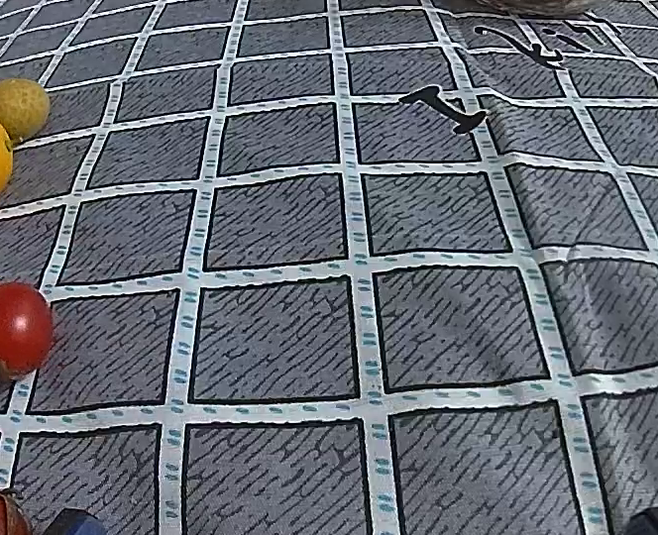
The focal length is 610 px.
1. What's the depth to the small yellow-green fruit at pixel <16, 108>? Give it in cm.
19.5 cm
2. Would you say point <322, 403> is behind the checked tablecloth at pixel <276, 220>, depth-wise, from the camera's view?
No
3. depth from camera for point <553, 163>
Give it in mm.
178 mm
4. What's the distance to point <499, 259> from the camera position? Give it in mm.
152 mm
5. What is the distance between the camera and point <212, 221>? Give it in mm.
167 mm
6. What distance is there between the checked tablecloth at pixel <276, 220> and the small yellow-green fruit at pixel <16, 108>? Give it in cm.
11.3 cm
